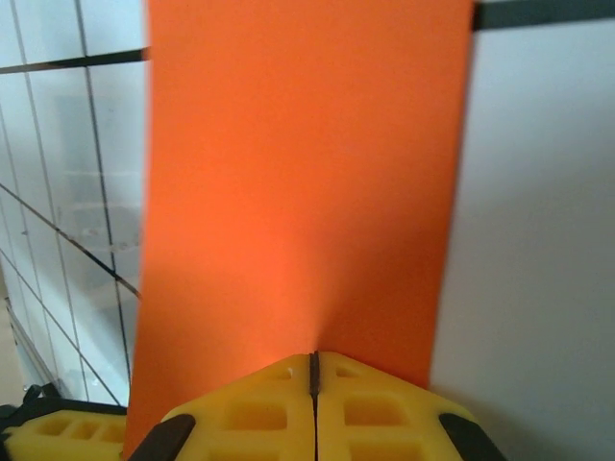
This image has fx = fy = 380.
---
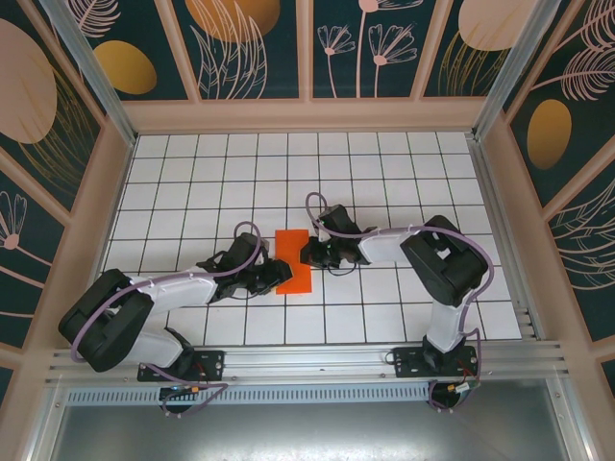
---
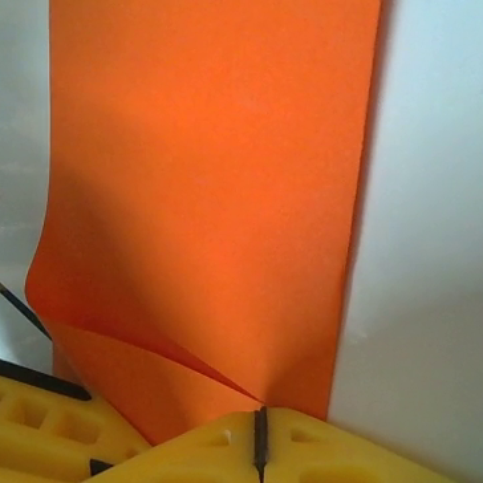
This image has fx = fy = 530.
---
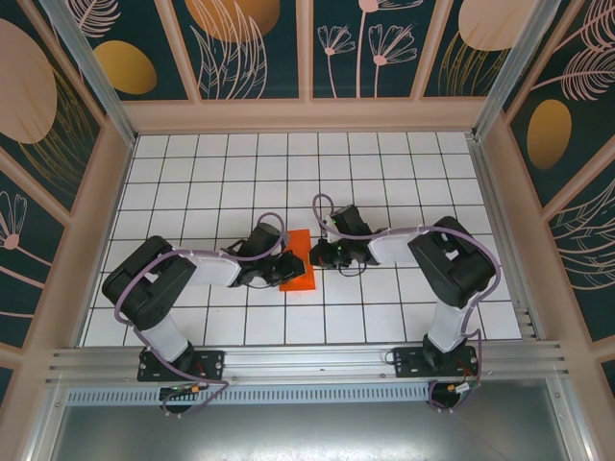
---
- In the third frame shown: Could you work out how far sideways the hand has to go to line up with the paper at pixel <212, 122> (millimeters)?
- left 9 mm
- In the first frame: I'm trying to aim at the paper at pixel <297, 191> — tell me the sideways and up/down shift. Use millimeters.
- left 4 mm, up 42 mm
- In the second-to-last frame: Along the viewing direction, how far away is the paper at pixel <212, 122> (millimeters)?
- 95 mm
